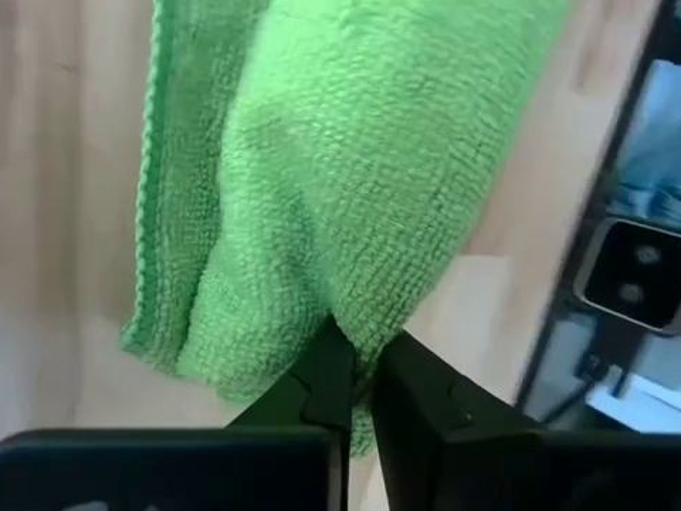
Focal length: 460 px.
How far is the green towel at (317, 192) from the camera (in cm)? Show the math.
True size ≈ 7.2 cm
Edge pixels: (141, 175), (480, 208)
Apparent size = √((480 − 141)² + (208 − 175)²) = 341 px
Distance = focal length × true size ÷ apparent size = 460 × 7.2 ÷ 341 = 9.7 cm
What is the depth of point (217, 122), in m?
0.10
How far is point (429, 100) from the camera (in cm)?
9.1
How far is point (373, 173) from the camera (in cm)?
9.2
